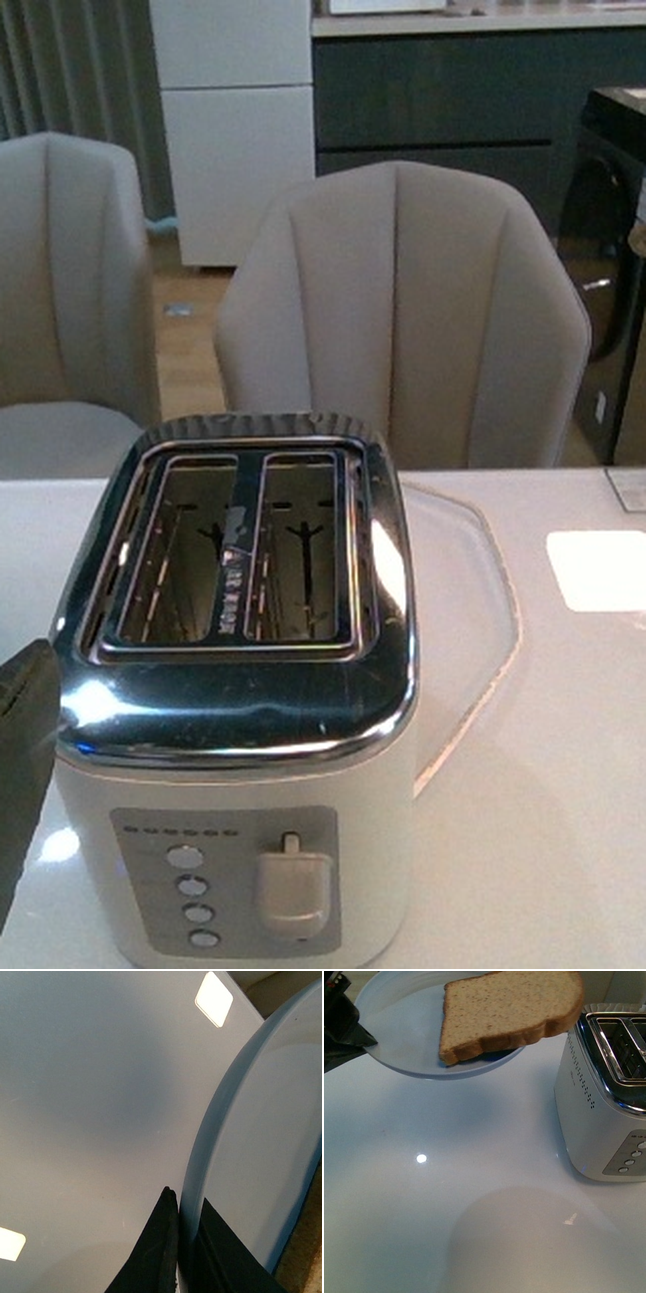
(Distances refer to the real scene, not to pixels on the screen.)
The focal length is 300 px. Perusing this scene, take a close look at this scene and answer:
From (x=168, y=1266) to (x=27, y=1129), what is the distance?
0.269m

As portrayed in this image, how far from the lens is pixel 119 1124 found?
36.6 centimetres

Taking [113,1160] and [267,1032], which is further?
[113,1160]

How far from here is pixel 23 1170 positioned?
293 millimetres

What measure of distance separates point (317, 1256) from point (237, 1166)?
0.053 metres

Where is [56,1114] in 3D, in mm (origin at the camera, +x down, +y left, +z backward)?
(-19, 113, -316)

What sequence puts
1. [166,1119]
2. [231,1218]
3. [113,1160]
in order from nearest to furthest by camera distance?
[231,1218] → [113,1160] → [166,1119]

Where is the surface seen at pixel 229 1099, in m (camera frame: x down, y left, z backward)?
(-0.009, -0.019, -0.084)

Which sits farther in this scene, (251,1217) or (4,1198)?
(4,1198)

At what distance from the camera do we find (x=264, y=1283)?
0.209ft

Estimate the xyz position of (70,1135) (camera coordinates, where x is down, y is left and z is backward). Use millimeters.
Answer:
(4, 101, -327)

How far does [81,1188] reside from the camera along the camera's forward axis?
0.334 metres

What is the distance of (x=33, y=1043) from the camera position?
300 mm

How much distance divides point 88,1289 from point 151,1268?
318 mm

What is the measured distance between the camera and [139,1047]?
38.6cm

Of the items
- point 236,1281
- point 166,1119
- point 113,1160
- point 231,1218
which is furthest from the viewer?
point 166,1119

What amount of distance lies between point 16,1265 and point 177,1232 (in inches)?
10.87

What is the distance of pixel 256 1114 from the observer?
4.85 inches

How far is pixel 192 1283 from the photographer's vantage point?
8.2cm

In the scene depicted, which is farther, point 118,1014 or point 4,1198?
point 118,1014

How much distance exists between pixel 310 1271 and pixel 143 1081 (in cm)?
30.5

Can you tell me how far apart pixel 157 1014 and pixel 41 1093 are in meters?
0.197

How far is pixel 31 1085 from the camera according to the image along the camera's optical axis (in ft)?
0.976
